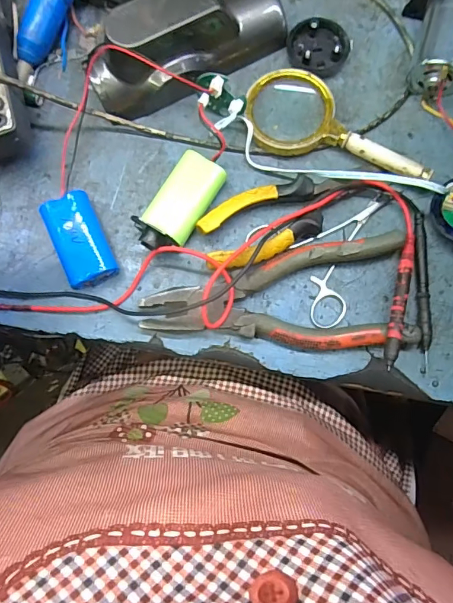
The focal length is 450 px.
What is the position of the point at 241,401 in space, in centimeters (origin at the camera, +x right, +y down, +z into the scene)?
(1.1, 7.6, 34.0)

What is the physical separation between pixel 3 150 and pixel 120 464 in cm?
23.5

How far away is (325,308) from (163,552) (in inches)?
8.05

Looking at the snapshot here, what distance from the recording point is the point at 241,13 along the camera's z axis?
1.103ft

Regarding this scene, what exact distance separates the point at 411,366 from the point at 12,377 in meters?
1.04

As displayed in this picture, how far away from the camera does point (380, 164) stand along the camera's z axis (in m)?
0.33

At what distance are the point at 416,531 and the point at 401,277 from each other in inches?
8.19

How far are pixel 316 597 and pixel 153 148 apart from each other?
310 millimetres

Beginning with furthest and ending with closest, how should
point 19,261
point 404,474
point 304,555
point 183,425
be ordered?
point 404,474 → point 19,261 → point 183,425 → point 304,555

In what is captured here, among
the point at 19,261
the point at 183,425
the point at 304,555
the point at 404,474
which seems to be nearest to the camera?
the point at 304,555

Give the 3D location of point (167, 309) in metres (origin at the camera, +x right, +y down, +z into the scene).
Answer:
(-0.042, 0.006, 0.319)

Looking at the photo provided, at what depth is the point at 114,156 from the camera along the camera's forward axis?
35.2cm

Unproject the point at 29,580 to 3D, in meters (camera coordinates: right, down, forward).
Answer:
(-0.072, 0.102, 0.163)

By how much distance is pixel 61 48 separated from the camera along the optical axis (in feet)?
1.19

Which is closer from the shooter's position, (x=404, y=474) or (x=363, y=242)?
(x=363, y=242)

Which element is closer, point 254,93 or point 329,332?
point 329,332

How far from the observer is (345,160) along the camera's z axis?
34.7 centimetres

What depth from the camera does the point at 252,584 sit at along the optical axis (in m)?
0.17

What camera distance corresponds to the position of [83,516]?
0.630 ft

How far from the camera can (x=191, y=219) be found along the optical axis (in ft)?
1.07

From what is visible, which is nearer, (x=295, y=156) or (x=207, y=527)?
(x=207, y=527)

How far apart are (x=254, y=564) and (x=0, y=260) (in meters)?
0.28

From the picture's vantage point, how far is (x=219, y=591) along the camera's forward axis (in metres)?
0.16
